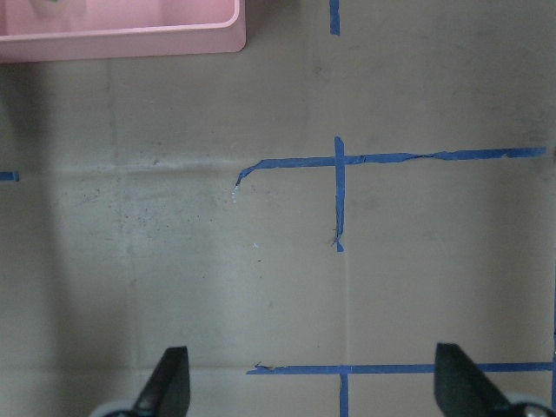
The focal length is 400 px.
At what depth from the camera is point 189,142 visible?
0.455 meters

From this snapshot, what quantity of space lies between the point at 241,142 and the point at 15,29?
0.287 metres

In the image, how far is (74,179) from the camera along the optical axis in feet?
1.532

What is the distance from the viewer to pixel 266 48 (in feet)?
1.442

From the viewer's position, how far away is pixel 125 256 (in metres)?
0.472

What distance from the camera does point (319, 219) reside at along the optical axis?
1.490ft

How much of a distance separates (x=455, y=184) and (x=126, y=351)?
16.79 inches

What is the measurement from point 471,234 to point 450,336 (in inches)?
4.66

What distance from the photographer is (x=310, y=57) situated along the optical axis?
0.438 metres

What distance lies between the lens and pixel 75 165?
18.31 inches

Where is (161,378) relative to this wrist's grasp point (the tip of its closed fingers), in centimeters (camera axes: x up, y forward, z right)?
(0.6, -3.8, -4.8)

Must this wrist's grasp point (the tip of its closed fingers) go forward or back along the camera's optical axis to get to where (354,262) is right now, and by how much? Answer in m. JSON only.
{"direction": "forward", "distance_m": 0.297}

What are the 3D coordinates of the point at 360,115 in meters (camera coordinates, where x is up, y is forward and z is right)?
(0.101, 0.441, 0.088)

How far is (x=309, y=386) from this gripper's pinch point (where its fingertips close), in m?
0.349

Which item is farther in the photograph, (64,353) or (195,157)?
(64,353)

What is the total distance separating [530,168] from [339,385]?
1.060 feet

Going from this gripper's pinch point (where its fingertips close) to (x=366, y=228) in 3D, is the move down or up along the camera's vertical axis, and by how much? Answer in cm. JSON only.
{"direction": "up", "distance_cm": 3.6}

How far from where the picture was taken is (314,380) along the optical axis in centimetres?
47.3

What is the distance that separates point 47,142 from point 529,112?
1.758 feet

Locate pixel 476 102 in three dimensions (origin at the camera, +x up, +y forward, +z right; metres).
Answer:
(0.114, 0.431, 0.210)

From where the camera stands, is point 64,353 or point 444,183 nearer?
point 444,183

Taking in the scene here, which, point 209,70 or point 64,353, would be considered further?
point 64,353

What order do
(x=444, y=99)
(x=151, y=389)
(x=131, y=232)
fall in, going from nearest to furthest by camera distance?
(x=151, y=389), (x=444, y=99), (x=131, y=232)

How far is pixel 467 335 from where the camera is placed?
45.7cm

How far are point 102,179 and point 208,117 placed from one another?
14.2cm

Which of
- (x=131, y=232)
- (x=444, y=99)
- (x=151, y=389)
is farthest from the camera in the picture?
(x=131, y=232)

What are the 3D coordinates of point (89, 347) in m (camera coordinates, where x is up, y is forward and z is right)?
(-0.167, 0.486, -0.230)
